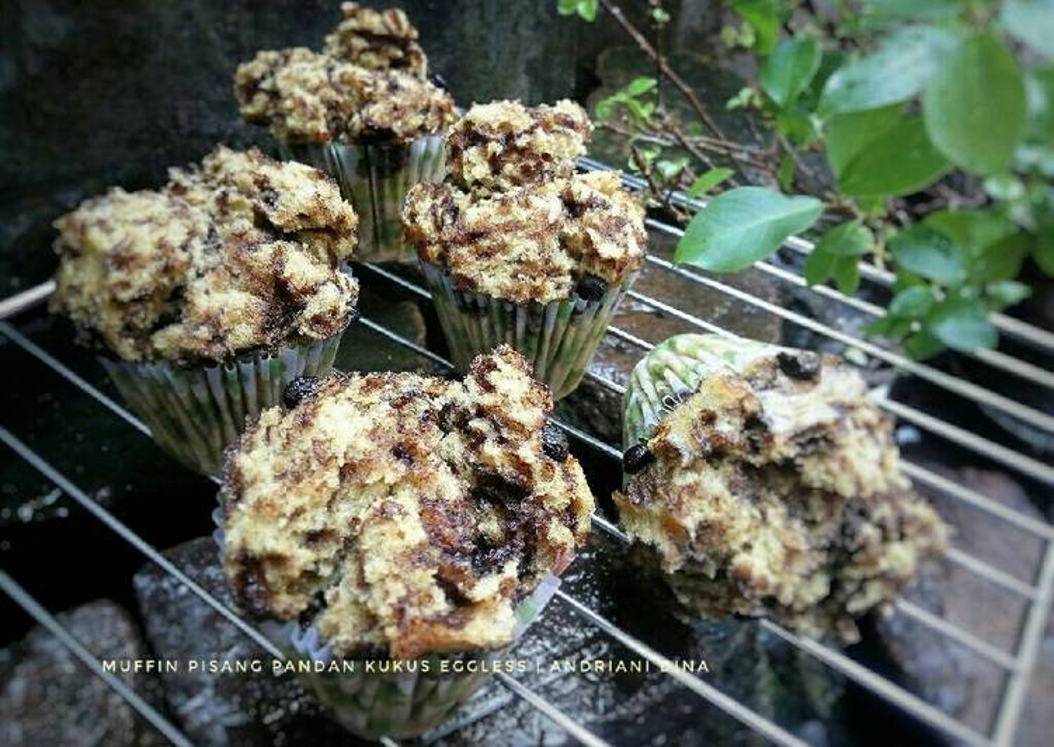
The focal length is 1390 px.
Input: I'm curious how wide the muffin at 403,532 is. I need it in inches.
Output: approx. 2.7 in
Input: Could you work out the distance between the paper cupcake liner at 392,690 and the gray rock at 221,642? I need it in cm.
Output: approx. 6.2 cm
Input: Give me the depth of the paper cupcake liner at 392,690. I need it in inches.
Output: approx. 10.9 in
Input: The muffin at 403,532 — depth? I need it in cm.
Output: approx. 27.7 cm
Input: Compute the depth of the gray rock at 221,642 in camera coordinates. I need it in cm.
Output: approx. 32.1 cm
